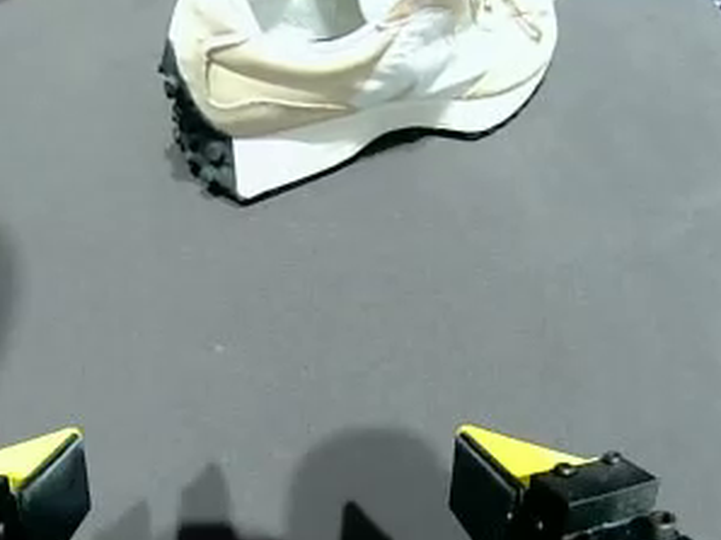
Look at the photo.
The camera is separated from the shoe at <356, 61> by 24 cm.
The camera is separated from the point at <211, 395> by 22 cm.
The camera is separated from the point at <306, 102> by 25 cm.
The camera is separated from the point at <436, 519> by 21 cm.
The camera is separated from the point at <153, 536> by 19 cm.
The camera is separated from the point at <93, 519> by 19 cm.
